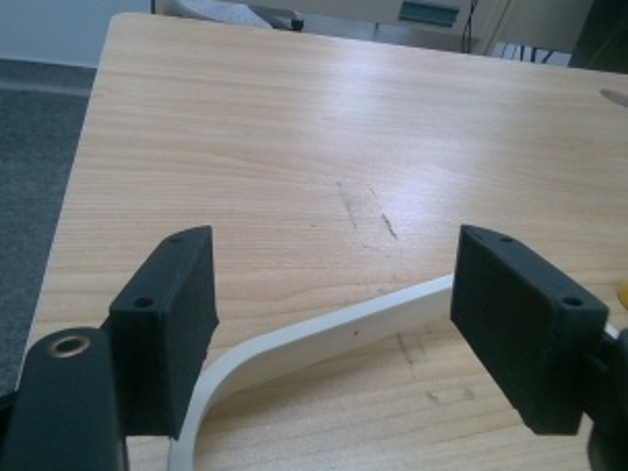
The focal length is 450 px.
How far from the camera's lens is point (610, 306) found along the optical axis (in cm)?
24.6

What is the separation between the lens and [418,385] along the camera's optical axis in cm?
18.1

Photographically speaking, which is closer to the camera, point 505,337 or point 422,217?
point 505,337

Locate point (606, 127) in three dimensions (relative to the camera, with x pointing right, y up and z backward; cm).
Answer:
(28.4, 10.6, -44.9)

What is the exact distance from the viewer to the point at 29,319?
0.792m

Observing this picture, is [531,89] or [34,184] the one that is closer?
[531,89]

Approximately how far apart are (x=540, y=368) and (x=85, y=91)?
158.9 centimetres

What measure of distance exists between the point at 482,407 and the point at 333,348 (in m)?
0.065

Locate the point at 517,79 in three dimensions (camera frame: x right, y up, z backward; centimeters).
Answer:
(22.2, 17.1, -50.0)

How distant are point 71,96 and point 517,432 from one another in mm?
1522

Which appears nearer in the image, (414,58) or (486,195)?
(486,195)

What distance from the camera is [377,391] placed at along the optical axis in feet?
0.575

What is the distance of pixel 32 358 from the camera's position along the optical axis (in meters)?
0.060

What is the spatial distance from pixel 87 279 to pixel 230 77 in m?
0.224

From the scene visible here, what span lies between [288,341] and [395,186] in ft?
0.542

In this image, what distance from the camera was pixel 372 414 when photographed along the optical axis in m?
0.168

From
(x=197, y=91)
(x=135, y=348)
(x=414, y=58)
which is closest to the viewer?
(x=135, y=348)

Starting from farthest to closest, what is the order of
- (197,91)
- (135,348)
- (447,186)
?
(197,91) > (447,186) > (135,348)

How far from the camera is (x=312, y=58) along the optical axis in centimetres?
41.9

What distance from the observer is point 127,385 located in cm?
7.0

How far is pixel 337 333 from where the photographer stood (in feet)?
0.530

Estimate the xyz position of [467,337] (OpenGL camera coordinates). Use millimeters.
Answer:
(32, -22, -97)

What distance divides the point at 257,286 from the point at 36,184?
1.064 metres
